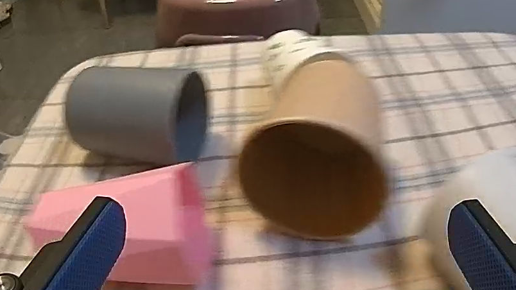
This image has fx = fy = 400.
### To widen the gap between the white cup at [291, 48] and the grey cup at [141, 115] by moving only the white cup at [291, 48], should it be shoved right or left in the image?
right

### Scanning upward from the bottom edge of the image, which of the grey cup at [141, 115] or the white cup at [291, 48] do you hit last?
the white cup

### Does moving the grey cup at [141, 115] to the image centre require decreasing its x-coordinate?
no

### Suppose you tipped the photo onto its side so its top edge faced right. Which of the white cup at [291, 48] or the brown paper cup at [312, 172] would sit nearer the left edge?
the brown paper cup

